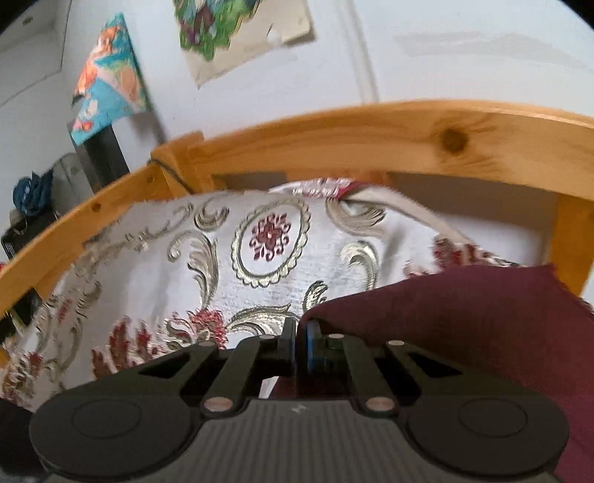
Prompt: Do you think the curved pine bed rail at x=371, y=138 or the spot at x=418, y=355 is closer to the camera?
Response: Going with the spot at x=418, y=355.

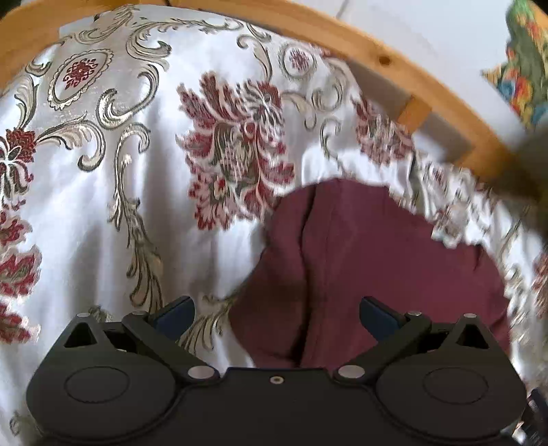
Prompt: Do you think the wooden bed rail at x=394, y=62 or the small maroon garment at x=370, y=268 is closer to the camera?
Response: Going with the small maroon garment.

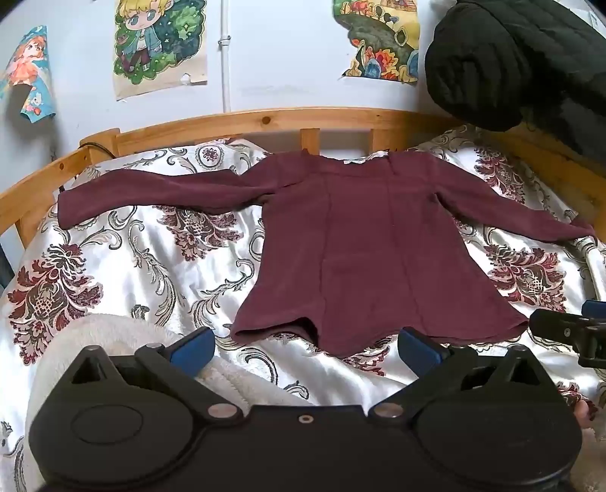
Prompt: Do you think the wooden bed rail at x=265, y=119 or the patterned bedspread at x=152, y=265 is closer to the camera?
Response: Going with the patterned bedspread.

